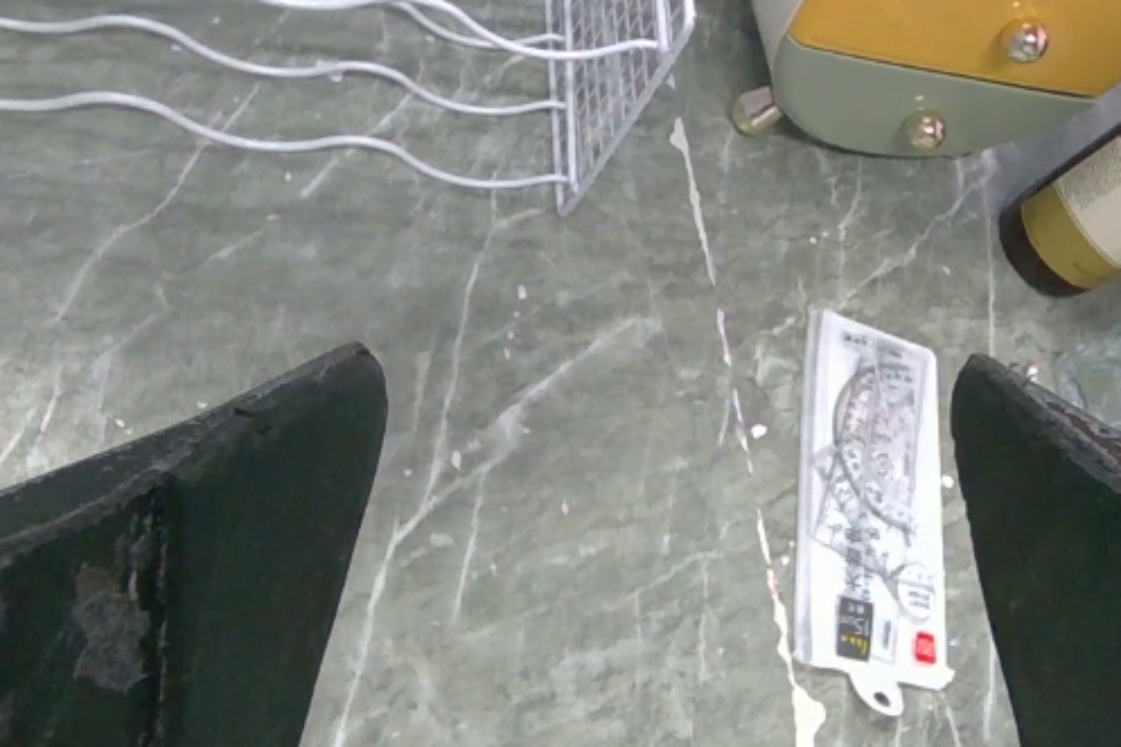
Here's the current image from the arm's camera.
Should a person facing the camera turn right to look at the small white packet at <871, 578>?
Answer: no
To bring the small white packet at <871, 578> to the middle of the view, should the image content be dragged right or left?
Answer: left
